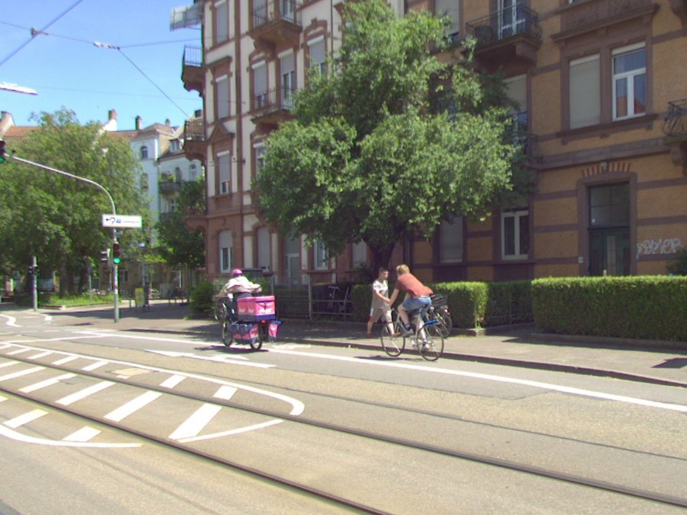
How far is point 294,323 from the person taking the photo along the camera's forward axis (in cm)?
1312

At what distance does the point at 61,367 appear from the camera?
11.9 metres

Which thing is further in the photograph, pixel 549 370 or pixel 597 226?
pixel 597 226

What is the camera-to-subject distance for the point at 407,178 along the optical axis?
48.5ft

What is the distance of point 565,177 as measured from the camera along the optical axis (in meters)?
18.1

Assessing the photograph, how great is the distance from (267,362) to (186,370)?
1466 millimetres

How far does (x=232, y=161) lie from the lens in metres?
30.9

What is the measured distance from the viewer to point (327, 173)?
1613 cm

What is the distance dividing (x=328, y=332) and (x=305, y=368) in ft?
19.2

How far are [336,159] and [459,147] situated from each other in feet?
10.6

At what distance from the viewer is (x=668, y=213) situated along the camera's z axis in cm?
1584

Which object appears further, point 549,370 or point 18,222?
point 18,222

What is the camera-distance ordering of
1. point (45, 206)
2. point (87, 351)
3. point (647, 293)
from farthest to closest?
point (45, 206) → point (87, 351) → point (647, 293)

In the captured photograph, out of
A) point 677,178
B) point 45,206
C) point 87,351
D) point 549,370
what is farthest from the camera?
point 45,206

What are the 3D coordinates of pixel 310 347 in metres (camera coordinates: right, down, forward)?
(-0.66, 1.85, 13.43)

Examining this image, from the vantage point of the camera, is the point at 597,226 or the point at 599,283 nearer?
the point at 599,283

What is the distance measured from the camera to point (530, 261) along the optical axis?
1889cm

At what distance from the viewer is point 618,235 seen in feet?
56.2

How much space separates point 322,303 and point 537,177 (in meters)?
7.49

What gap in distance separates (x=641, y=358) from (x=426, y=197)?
22.2 ft

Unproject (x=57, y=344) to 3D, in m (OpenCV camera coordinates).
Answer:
(-6.89, 2.08, 16.08)

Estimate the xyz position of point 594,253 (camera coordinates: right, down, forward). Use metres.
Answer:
(7.25, -0.14, 17.66)

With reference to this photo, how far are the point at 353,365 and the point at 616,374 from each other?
405 centimetres
